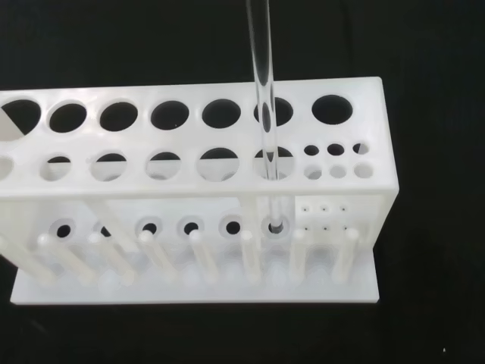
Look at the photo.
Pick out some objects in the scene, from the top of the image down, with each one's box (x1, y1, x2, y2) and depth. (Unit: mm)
- clear glass rod: [246, 0, 283, 234], 166 mm
- white test tube rack: [0, 77, 399, 304], 231 mm

